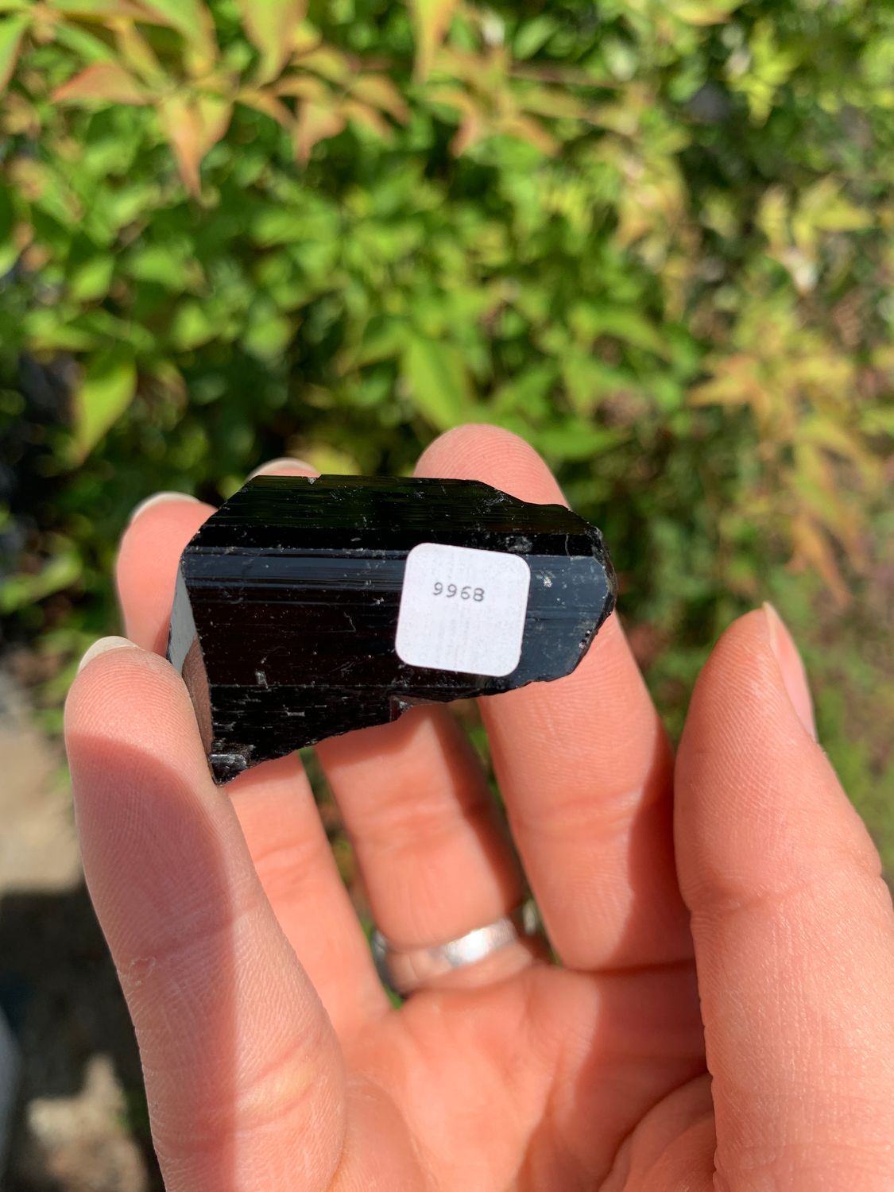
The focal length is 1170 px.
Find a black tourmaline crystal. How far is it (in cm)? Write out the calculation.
Location: (372, 605)
Edge pixels: (168, 644), (608, 562)
Size in the image = √((608 - 168)² + (644 - 562)²) = 448 px
Real size ≈ 4.9 cm
Depth = focal length · real size / size in the image = 1170 · 4.9 / 448 = 12.8 cm
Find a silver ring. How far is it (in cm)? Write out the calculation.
Location: (450, 953)
Edge pixels: (379, 973), (539, 922)
Size in the image = √((539 - 379)² + (973 - 922)²) = 168 px
Real size ≈ 2.3 cm
Depth = focal length · real size / size in the image = 1170 · 2.3 / 168 = 16.0 cm
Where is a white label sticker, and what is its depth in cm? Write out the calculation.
Location: (462, 609)
Edge pixels: (400, 598), (524, 620)
Size in the image = √((524 - 400)² + (620 - 598)²) = 126 px
Real size ≈ 1.4 cm
Depth = focal length · real size / size in the image = 1170 · 1.4 / 126 = 13.0 cm
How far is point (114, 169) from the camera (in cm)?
15.1
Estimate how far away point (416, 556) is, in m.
0.126
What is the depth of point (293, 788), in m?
0.150
